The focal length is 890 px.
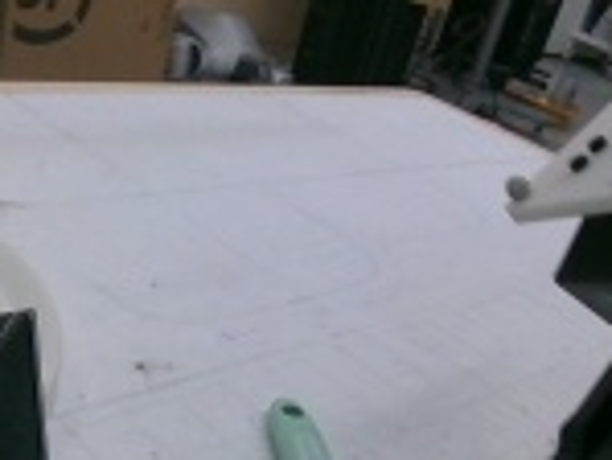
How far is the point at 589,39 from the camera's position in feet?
17.577

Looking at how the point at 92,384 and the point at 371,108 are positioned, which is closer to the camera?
the point at 92,384

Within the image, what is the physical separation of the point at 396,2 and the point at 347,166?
3.454ft

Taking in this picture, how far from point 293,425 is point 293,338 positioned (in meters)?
0.063

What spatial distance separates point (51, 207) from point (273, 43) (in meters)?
3.260

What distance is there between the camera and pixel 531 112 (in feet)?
12.385

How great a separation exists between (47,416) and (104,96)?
0.312m

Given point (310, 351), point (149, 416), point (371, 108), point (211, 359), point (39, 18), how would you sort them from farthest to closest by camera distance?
1. point (39, 18)
2. point (371, 108)
3. point (310, 351)
4. point (211, 359)
5. point (149, 416)

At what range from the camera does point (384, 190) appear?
51.4 cm

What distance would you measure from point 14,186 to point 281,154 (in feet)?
0.601

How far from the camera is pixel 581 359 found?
0.382m

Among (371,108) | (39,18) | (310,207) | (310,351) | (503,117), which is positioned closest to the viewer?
(310,351)

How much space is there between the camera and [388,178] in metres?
0.539

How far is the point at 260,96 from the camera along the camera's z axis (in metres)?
0.623

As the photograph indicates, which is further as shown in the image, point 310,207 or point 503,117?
point 503,117

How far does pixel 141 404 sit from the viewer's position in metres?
0.263

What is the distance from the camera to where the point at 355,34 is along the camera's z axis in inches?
61.24

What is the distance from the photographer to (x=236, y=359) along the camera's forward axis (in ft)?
0.989

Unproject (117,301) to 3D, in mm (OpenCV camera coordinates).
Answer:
(-68, 26, 315)

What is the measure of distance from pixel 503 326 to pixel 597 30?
540.0 centimetres

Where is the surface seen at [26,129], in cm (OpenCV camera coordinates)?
(-13.9, -4.9, 44.4)

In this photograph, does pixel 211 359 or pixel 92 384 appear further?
pixel 211 359

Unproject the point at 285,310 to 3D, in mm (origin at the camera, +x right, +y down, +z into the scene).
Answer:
(-8, 32, 346)
